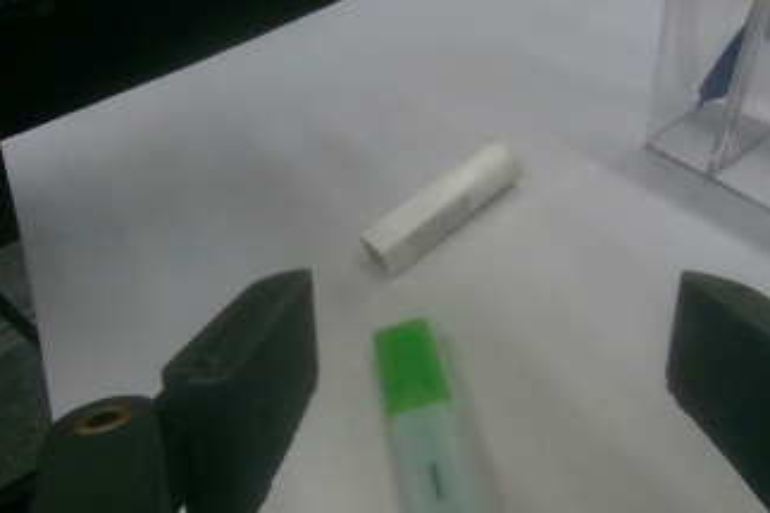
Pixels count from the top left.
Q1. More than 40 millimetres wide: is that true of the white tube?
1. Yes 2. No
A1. 2

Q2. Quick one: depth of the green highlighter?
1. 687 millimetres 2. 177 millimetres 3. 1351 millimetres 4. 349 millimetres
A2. 2

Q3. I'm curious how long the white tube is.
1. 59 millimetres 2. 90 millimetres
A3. 2

